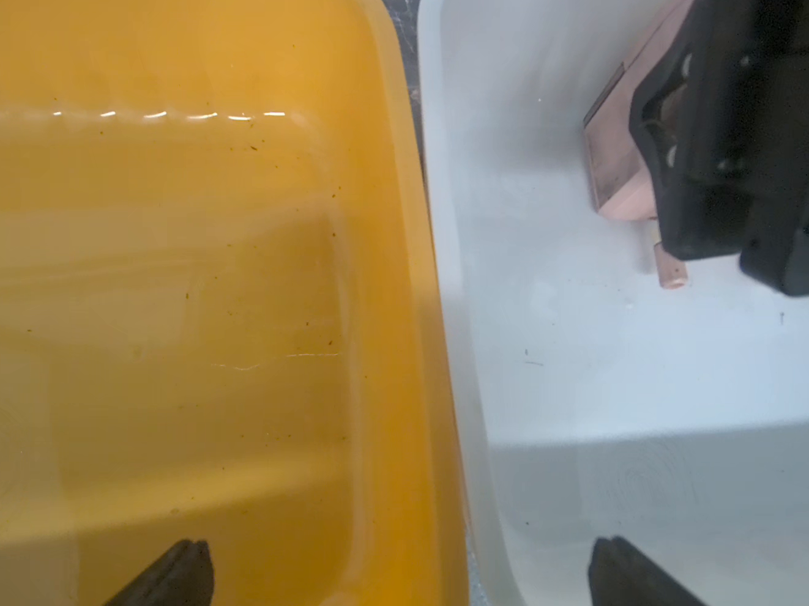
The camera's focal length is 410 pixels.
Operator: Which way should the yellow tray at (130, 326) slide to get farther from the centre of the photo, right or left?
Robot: left
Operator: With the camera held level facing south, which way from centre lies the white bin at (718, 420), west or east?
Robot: west
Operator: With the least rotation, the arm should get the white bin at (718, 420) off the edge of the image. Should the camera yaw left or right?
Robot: left
